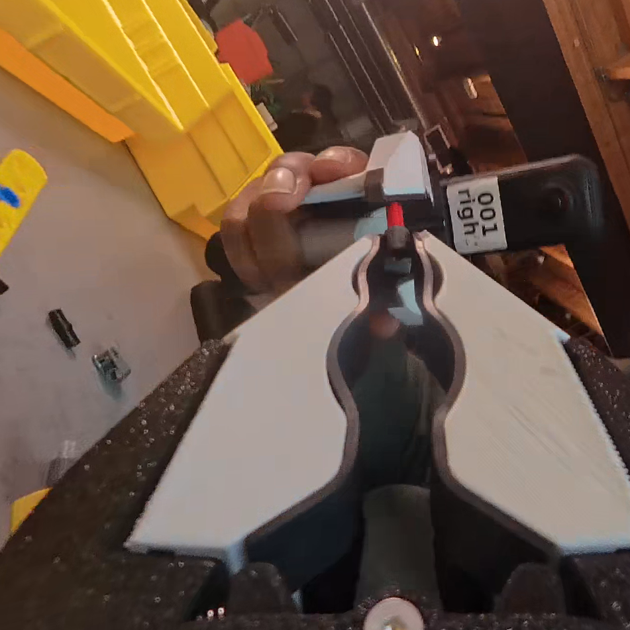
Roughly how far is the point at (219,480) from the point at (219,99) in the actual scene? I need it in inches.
16 in.
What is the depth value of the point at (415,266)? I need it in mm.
133 mm.
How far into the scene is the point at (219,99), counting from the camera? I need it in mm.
441 mm.
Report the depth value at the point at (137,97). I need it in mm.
378 mm.
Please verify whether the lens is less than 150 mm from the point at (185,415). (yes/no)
Yes.
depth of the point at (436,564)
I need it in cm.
30 cm.
